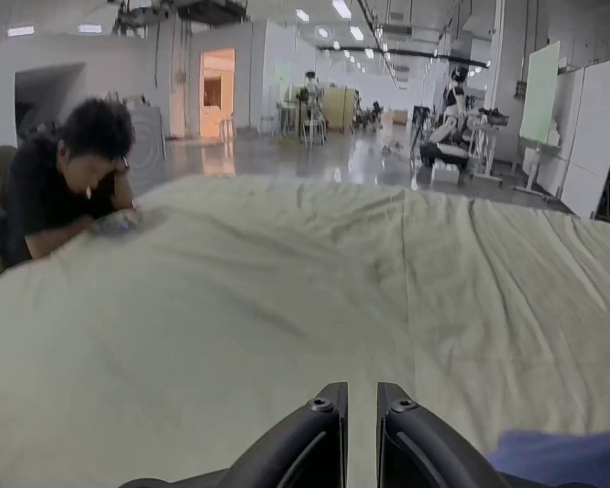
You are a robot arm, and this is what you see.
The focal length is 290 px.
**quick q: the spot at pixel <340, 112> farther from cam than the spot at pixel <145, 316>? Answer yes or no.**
yes

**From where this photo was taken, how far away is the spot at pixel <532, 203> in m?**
2.62 m

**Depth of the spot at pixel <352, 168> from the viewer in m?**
3.73 m

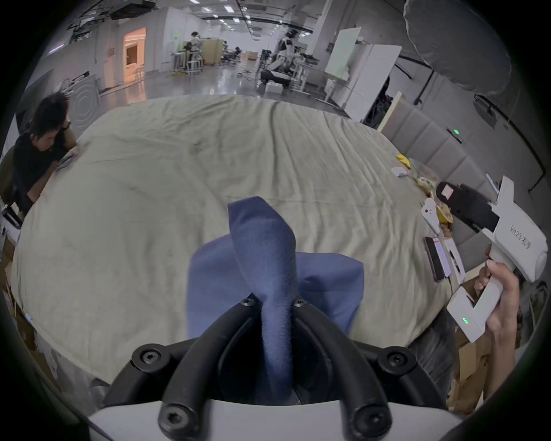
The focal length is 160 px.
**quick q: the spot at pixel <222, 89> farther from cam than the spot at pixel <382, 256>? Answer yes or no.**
yes

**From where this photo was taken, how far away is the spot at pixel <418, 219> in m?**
0.47 m

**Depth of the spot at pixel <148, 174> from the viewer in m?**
0.30 m

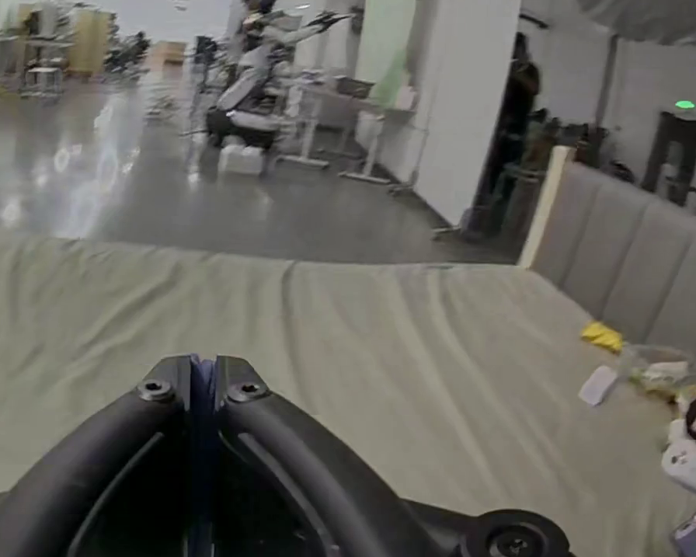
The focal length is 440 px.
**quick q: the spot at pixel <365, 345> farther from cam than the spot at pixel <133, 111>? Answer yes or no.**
no

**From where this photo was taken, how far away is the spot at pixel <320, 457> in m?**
0.08 m

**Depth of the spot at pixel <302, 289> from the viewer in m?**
0.95 m

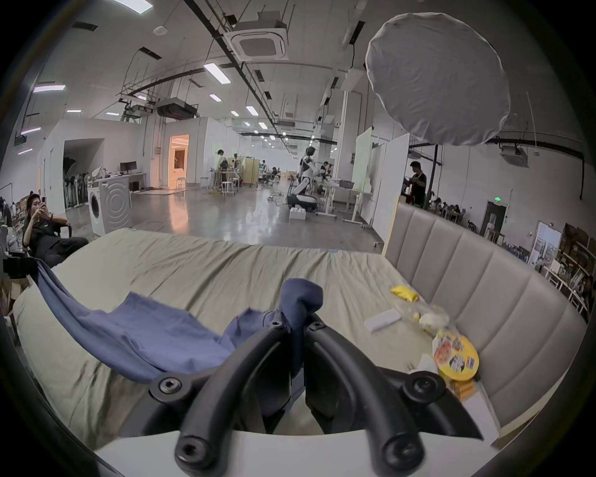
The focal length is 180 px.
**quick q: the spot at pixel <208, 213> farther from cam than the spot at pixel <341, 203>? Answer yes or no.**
no

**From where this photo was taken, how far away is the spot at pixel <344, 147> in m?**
5.09 m

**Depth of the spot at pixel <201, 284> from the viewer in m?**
0.58 m

